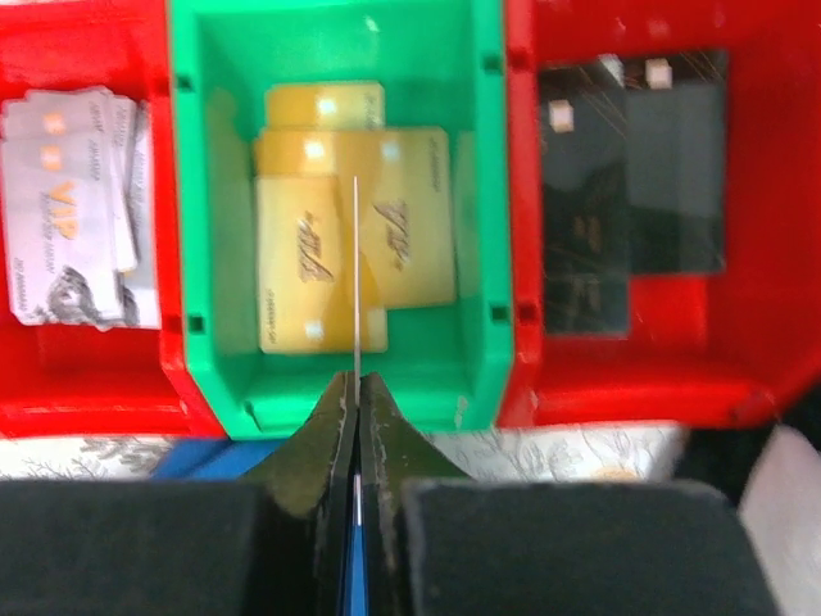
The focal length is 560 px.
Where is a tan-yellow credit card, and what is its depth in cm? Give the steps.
Position in the image: (305, 259)
Opposite edges: (303, 177), (307, 351)
Size in pixels = sqrt((307 - 303)^2 + (351 - 177)^2) = 174 px
True size ≈ 8.5 cm
Distance from the camera = focal length * true size / size in pixels = 560 * 8.5 / 174 = 27.4 cm
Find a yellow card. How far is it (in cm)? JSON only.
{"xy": [395, 159], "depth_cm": 27.2}
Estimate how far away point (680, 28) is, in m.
0.24
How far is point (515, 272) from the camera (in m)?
0.20
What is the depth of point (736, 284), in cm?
24.5
